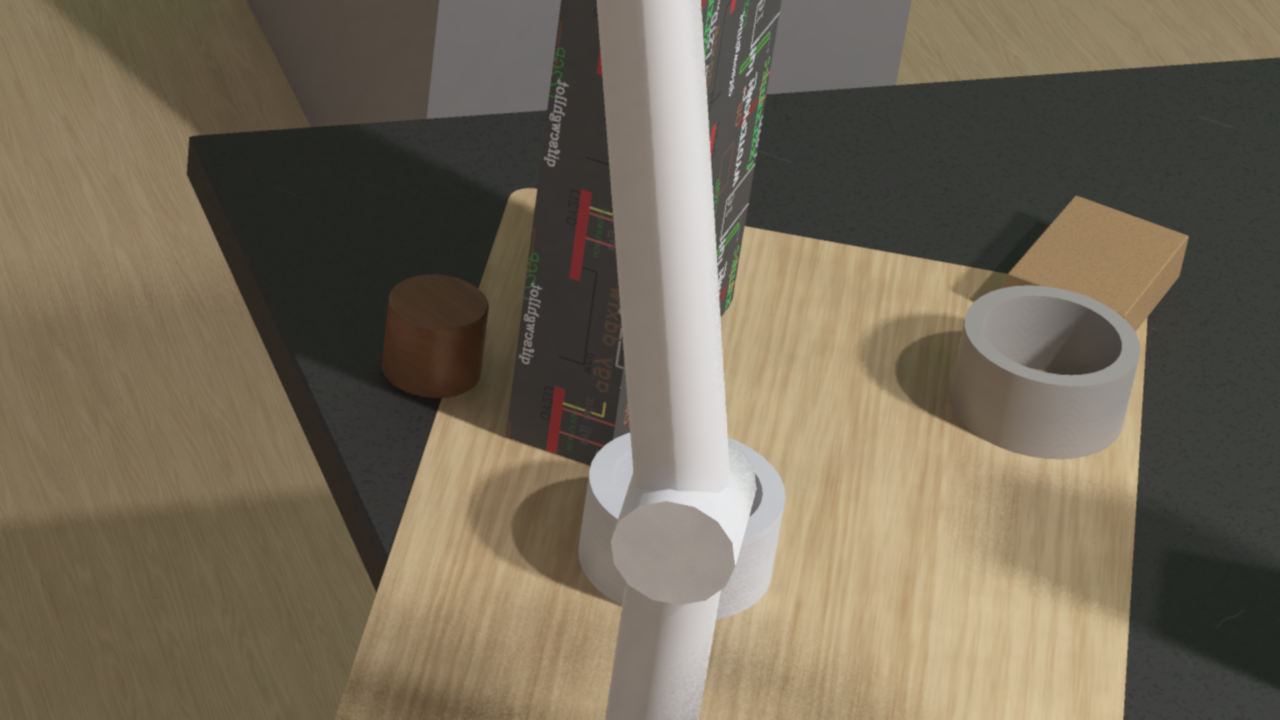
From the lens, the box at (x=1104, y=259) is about 2.19 m away.
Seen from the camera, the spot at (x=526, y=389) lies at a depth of 2.00 m.
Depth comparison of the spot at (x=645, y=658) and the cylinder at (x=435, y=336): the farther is the cylinder at (x=435, y=336).
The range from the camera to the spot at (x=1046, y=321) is 2.12 m.
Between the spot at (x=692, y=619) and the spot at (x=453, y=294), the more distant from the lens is the spot at (x=453, y=294).
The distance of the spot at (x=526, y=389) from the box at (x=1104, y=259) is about 0.38 m.
